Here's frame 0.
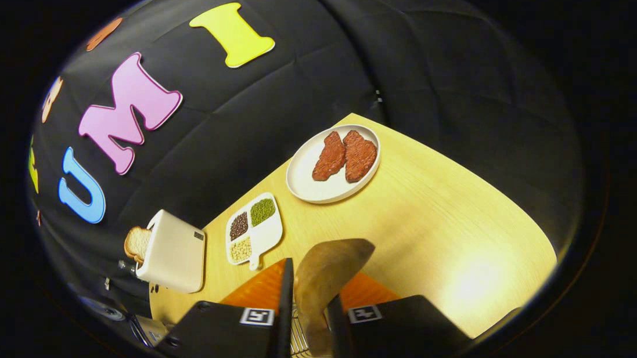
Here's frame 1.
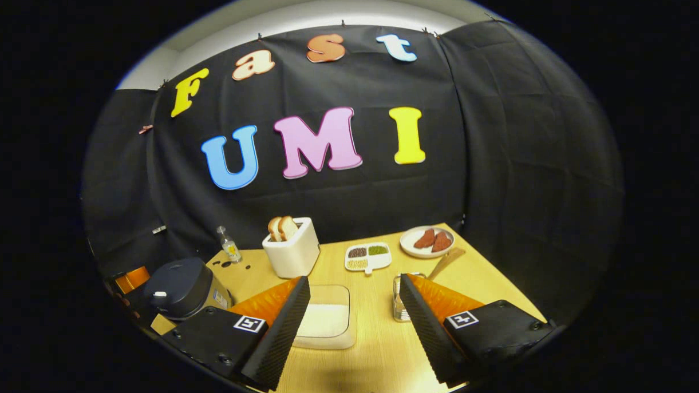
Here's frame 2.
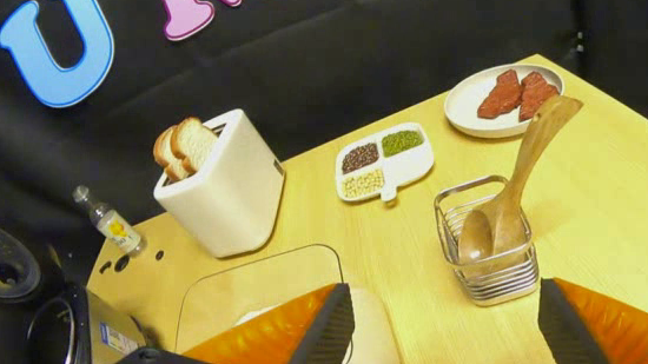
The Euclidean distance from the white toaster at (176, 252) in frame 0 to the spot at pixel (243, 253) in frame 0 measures 18.8 cm.
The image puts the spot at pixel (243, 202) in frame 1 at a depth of 77.1 cm.
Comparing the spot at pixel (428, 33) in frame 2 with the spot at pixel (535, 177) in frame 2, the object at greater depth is the spot at pixel (428, 33) in frame 2.
